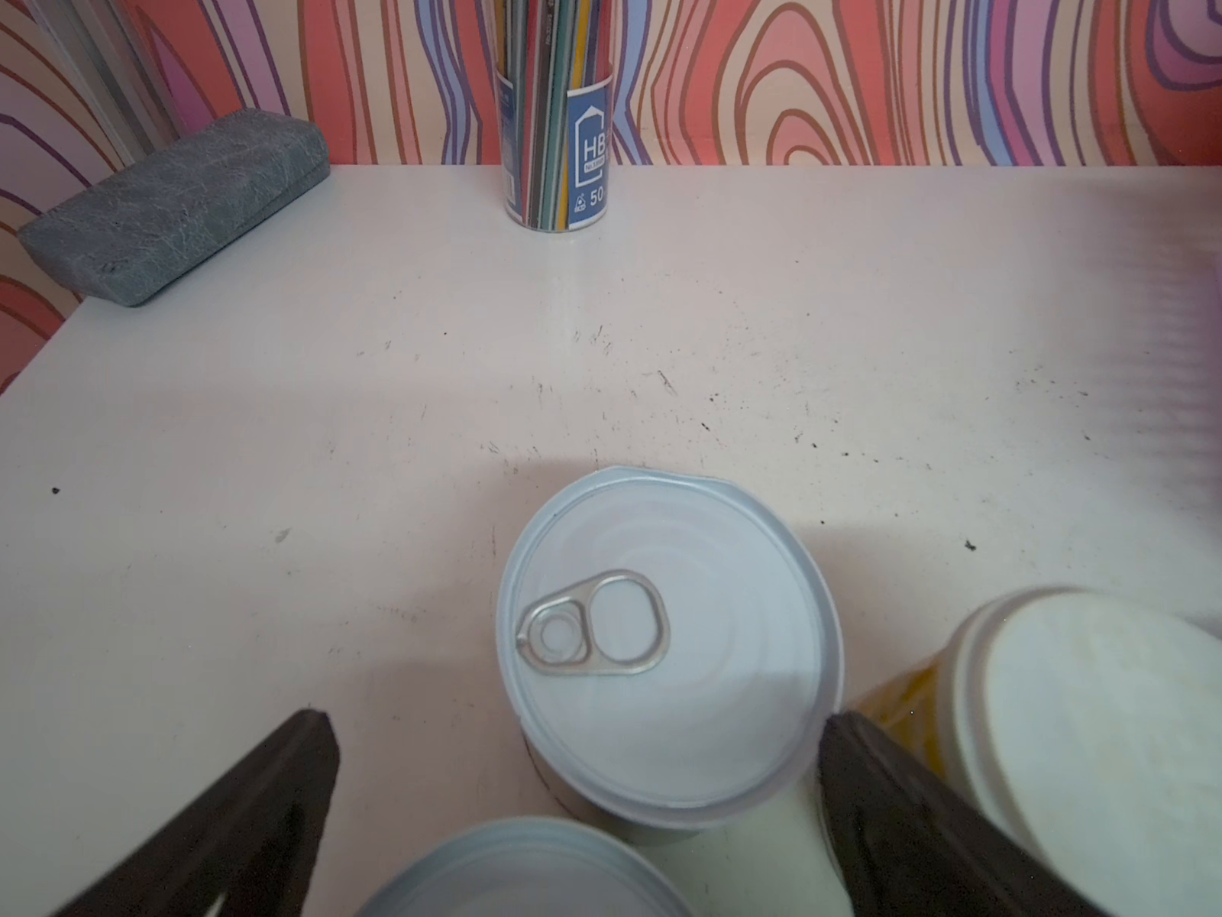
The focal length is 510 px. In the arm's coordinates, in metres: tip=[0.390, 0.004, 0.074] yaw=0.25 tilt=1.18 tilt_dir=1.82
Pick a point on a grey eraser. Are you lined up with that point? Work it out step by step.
Grey eraser: pixel (171, 205)
Going straight down, the gripper lands at: (574, 749)
Gap right in the picture ≈ -0.221 m
Gap up in the picture ≈ 0.256 m
Picture right, in the arm's axes = (cos(yaw), sin(yaw)) = (cos(0.25), sin(0.25)) = (0.969, 0.247)
Picture up, in the arm's axes = (-sin(yaw), cos(yaw)) = (-0.247, 0.969)
Move = gap right × picture right + gap up × picture up = -0.221 × (0.969, 0.247) + 0.256 × (-0.247, 0.969) = (-0.277, 0.193) m
Goal = tip + move = (0.390, 0.004) + (-0.277, 0.193) = (0.113, 0.197) m
Distance to move = √((-0.277)² + 0.193²) = 0.338 m
Lined up (within 0.02 m)? 0.338 ≥ 0.02, so no
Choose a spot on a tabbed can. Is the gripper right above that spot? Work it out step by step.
Tabbed can: pixel (664, 641)
Going straight down, the gripper lands at: (574, 749)
Gap right in the picture ≈ 0.019 m
Gap up in the picture ≈ 0.019 m
Picture right, in the arm's axes = (cos(yaw), sin(yaw)) = (cos(0.25), sin(0.25)) = (0.969, 0.247)
Picture up, in the arm's axes = (-sin(yaw), cos(yaw)) = (-0.247, 0.969)
Move = gap right × picture right + gap up × picture up = 0.019 × (0.969, 0.247) + 0.019 × (-0.247, 0.969) = (0.014, 0.023) m
Goal = tip + move = (0.390, 0.004) + (0.014, 0.023) = (0.404, 0.027) m
Distance to move = √(0.014² + 0.023²) = 0.027 m
Lined up (within 0.02 m)? 0.027 ≥ 0.02, so no
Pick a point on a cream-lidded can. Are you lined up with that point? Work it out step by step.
Cream-lidded can: pixel (1108, 731)
Going straight down, the gripper lands at: (574, 749)
Gap right in the picture ≈ 0.093 m
Gap up in the picture ≈ -0.001 m
Picture right, in the arm's axes = (cos(yaw), sin(yaw)) = (cos(0.25), sin(0.25)) = (0.969, 0.247)
Picture up, in the arm's axes = (-sin(yaw), cos(yaw)) = (-0.247, 0.969)
Move = gap right × picture right + gap up × picture up = 0.093 × (0.969, 0.247) + (-0.001) × (-0.247, 0.969) = (0.090, 0.022) m
Goal = tip + move = (0.390, 0.004) + (0.090, 0.022) = (0.480, 0.026) m
Distance to move = √(0.090² + 0.022²) = 0.093 m
Lined up (within 0.02 m)? 0.093 ≥ 0.02, so no
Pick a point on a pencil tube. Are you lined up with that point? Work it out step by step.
Pencil tube: pixel (558, 160)
Going straight down, the gripper lands at: (574, 749)
Gap right in the picture ≈ -0.008 m
Gap up in the picture ≈ 0.275 m
Picture right, in the arm's axes = (cos(yaw), sin(yaw)) = (cos(0.25), sin(0.25)) = (0.969, 0.247)
Picture up, in the arm's axes = (-sin(yaw), cos(yaw)) = (-0.247, 0.969)
Move = gap right × picture right + gap up × picture up = -0.008 × (0.969, 0.247) + 0.275 × (-0.247, 0.969) = (-0.076, 0.264) m
Goal = tip + move = (0.390, 0.004) + (-0.076, 0.264) = (0.314, 0.268) m
Distance to move = √((-0.076)² + 0.264²) = 0.275 m
Lined up (within 0.02 m)? 0.275 ≥ 0.02, so no
